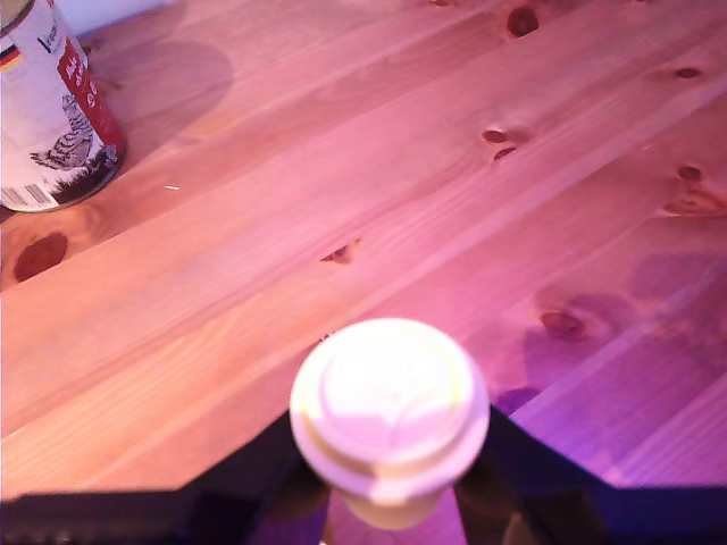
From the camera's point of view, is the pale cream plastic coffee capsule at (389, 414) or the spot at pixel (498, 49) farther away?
spot at pixel (498, 49)

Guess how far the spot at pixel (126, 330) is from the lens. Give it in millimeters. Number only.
298

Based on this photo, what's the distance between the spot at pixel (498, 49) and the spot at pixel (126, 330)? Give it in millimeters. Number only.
352

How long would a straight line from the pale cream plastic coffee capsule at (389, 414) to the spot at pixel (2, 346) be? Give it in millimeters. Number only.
303

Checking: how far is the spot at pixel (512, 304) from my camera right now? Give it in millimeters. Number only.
295

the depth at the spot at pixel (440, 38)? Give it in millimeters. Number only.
434

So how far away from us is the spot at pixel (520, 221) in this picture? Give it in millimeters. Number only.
327

